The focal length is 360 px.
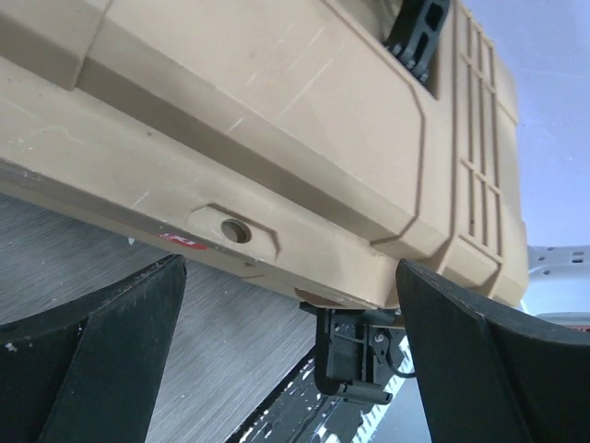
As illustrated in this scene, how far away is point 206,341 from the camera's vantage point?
317mm

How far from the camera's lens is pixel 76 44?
0.10 m

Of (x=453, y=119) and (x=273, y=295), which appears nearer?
(x=453, y=119)

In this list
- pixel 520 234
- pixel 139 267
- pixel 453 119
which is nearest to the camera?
pixel 453 119

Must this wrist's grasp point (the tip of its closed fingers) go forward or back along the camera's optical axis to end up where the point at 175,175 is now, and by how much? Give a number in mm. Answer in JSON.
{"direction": "back", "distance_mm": 20}

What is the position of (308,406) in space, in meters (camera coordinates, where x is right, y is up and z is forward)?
(0.013, -0.189, 0.372)

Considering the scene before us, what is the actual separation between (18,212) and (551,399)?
0.30 meters

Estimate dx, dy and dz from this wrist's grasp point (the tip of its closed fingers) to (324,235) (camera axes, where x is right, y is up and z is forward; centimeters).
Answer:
(1.6, 1.1, 2.1)

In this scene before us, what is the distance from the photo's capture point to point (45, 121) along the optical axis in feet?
0.35

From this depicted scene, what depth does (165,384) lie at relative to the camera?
28.9 centimetres

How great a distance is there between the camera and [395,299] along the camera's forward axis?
191 millimetres

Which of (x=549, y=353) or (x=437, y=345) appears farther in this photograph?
(x=437, y=345)

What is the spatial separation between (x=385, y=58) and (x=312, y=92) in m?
0.06

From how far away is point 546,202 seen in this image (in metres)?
0.62

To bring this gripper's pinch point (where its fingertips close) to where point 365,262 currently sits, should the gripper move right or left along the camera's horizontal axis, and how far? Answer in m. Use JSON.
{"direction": "right", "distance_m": 0.038}

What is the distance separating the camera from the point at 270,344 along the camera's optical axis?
14.10 inches

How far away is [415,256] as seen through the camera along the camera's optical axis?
0.19 m

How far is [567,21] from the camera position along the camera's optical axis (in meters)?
0.49

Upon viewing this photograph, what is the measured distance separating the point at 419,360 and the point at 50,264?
25.6cm

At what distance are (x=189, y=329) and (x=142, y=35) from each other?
0.26 metres

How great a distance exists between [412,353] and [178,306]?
0.09m

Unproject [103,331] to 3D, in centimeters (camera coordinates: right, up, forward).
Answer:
(-4.6, -2.6, 8.5)

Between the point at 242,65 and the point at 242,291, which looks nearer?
the point at 242,65

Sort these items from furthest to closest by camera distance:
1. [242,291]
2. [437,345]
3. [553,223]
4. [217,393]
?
[553,223]
[242,291]
[217,393]
[437,345]

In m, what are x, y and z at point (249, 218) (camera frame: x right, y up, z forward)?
(-0.019, 0.002, 0.148)

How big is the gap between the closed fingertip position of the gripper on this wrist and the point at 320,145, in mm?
50

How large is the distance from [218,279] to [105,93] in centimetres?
24.2
